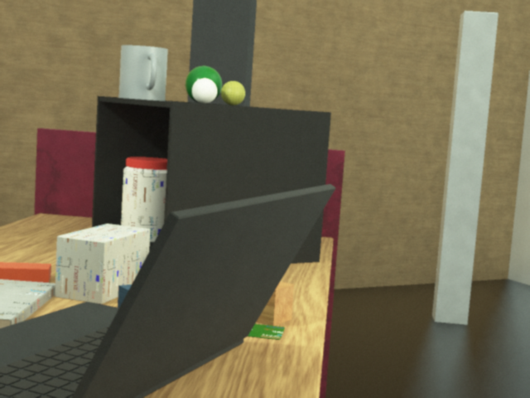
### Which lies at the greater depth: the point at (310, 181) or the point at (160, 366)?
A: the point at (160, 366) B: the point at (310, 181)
B

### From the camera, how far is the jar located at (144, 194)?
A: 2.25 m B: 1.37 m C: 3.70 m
B

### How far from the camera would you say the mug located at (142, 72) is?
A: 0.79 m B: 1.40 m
B

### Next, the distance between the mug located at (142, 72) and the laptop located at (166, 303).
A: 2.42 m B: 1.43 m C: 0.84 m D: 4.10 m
C

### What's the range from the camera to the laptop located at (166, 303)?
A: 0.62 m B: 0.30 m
A

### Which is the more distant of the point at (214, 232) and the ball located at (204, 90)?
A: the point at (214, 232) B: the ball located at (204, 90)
B

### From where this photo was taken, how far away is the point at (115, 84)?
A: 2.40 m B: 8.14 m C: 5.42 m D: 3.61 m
D

